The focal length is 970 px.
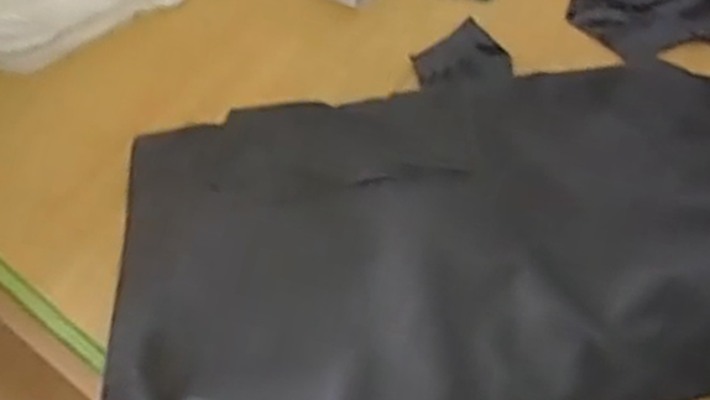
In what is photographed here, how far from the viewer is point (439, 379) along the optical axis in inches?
27.57

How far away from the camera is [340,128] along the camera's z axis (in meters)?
0.786

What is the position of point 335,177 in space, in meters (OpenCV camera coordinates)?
(-0.015, -0.018, 0.776)

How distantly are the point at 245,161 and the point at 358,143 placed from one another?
3.66 inches

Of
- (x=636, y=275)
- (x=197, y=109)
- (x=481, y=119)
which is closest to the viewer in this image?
(x=636, y=275)

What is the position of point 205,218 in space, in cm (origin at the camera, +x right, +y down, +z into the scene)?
(-11.7, 1.4, 77.8)

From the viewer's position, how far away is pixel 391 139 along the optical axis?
0.773 m

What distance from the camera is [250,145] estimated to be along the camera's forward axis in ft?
2.613

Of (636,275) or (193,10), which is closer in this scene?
(636,275)

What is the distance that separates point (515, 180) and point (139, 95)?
0.351 metres

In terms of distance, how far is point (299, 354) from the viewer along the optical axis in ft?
2.436

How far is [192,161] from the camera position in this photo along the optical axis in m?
0.796

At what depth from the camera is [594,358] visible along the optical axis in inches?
27.25

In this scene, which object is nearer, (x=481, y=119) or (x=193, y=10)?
(x=481, y=119)

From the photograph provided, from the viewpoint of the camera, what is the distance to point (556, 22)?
33.04 inches

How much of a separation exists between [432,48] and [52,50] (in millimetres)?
340

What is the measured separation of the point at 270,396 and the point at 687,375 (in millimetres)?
303

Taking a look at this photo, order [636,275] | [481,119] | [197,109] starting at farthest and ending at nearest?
[197,109] → [481,119] → [636,275]

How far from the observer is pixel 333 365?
734 mm

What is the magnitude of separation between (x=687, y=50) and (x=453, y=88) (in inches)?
8.00

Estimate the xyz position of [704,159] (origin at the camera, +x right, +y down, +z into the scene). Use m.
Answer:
(0.265, -0.031, 0.721)

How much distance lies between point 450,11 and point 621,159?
0.736ft
